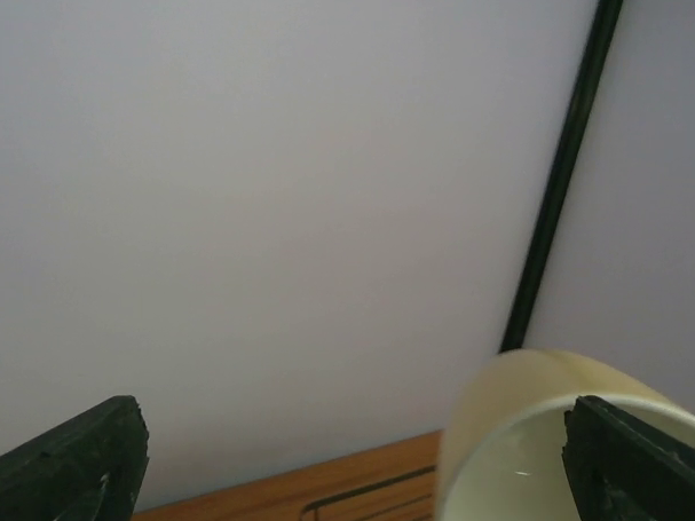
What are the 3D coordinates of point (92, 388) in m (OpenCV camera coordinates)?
(-0.278, 0.139, 0.484)

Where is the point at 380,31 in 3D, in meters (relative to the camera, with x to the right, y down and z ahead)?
(0.040, -0.277, 0.538)

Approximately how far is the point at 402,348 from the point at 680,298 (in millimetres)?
423

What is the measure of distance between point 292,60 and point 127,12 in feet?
0.544

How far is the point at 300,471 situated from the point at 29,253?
1.546 ft

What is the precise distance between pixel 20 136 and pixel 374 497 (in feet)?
2.018

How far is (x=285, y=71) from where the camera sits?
49.2 centimetres

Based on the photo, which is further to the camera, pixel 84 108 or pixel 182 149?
pixel 182 149

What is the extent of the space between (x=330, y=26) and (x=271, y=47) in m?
0.076

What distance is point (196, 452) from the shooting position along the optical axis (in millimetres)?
578

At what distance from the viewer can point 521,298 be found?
2.803ft

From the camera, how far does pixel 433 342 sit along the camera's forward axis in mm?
768

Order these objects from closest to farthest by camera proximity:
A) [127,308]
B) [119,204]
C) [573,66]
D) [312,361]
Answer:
[119,204], [127,308], [312,361], [573,66]

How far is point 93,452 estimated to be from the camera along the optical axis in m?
0.077

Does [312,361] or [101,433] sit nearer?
[101,433]

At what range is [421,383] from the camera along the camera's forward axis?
0.784 m

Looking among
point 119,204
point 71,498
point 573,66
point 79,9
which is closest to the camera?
point 71,498

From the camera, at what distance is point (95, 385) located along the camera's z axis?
485mm

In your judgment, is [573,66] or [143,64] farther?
[573,66]

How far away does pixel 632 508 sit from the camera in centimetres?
7.8

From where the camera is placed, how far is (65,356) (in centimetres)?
46.0

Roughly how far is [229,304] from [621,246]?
628mm

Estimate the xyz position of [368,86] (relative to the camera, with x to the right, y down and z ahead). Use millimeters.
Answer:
(26, -215, 552)
